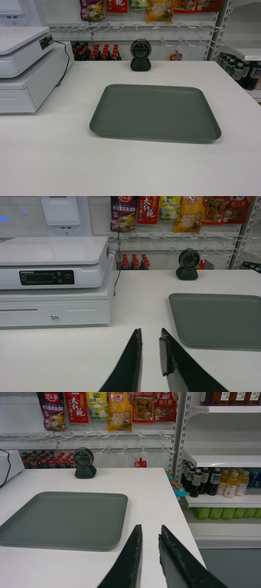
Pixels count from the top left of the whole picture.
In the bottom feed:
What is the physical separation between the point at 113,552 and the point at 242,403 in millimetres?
1110

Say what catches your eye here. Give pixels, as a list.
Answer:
- tray (61, 518)
- white shelf (222, 457)

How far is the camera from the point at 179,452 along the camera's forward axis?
4.228ft

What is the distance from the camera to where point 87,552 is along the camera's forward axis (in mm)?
393

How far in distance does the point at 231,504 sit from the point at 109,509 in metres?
0.961

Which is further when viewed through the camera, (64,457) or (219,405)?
(64,457)

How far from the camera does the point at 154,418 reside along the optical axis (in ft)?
3.742

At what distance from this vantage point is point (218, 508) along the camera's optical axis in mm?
1265

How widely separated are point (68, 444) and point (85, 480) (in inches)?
25.95

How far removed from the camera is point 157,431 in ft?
3.948

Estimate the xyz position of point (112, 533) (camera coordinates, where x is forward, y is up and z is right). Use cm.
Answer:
(44.1, -11.2, -5.7)

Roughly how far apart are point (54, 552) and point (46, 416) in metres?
1.070

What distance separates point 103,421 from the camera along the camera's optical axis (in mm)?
1174

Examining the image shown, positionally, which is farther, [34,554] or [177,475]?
[177,475]

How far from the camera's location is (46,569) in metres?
0.357

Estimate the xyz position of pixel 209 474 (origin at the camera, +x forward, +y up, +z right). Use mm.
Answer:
(1158, 132, 544)

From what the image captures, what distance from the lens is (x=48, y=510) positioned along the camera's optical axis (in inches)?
21.26

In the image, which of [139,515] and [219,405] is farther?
[219,405]
